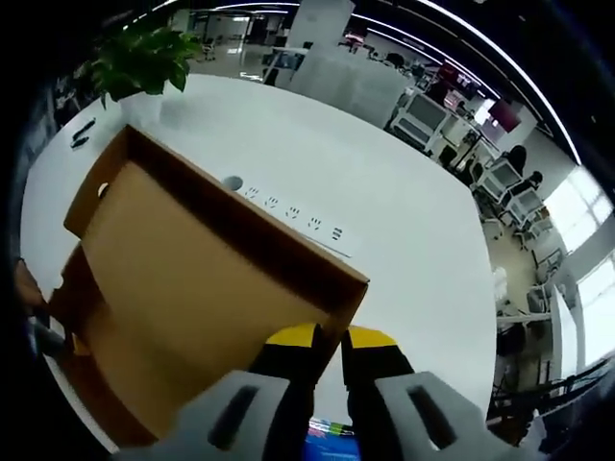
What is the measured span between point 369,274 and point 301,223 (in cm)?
14.2

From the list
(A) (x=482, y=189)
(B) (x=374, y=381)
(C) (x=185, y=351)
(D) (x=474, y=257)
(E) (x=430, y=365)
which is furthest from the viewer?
(A) (x=482, y=189)

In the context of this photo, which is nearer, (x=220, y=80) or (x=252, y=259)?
(x=252, y=259)

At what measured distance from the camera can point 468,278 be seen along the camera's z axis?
1.313 feet

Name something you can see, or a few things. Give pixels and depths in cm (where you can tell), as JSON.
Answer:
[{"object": "potted plant", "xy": [144, 58]}, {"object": "white power strip", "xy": [293, 223]}, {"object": "table", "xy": [404, 240], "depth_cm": 39.1}, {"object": "raised cardboard lid", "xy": [192, 279], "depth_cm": 11.4}]

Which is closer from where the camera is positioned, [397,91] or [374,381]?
[374,381]

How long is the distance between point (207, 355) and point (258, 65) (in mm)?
4954

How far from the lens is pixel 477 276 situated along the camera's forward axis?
0.42m

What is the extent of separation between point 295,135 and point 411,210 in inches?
13.90

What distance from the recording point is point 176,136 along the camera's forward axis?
1.208 feet

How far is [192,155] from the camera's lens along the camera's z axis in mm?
351

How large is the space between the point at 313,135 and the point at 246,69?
4.08 meters

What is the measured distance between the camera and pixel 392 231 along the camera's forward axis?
395 mm

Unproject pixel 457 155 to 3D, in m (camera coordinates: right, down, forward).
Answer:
(2.562, -1.506, 2.975)

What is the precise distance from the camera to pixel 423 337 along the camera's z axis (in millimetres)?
285

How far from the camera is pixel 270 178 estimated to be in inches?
14.77

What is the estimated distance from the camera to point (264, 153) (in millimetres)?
412

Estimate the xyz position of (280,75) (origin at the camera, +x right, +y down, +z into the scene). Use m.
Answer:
(-0.723, -2.762, 2.645)
